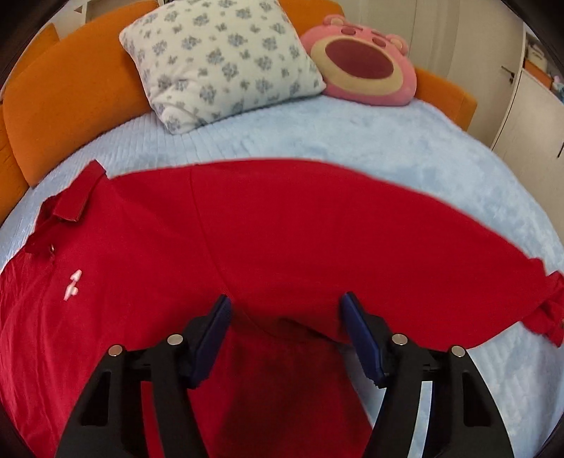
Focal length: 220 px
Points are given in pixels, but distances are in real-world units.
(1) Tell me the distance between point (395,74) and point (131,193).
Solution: Somewhere around 24.0in.
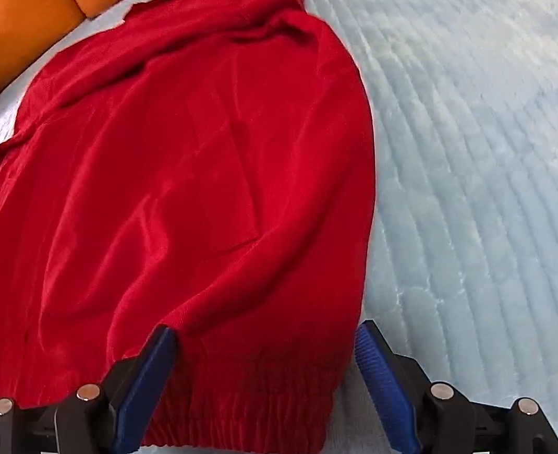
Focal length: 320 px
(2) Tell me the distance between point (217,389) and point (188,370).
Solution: Somewhere around 0.5in.
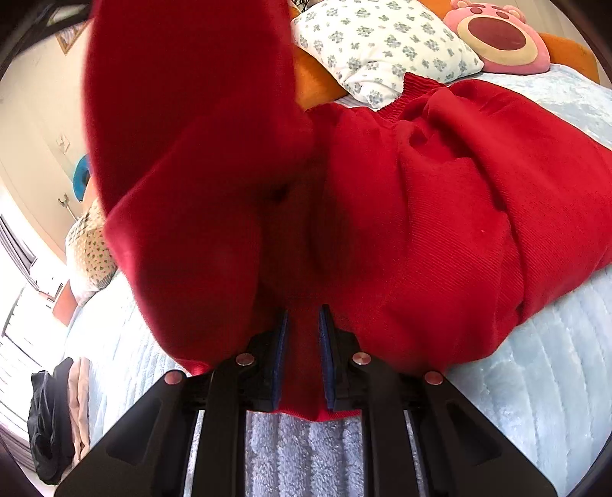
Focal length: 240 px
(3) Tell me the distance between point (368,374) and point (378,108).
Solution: Somewhere around 22.0in.
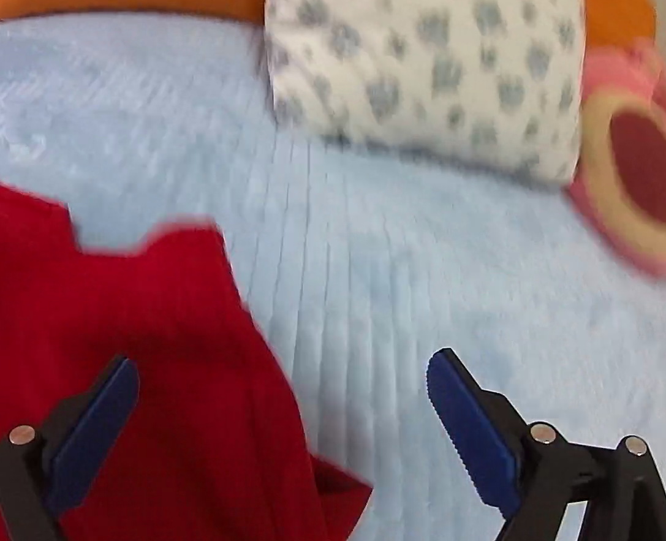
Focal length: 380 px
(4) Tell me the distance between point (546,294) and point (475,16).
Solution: Somewhere around 10.8in.
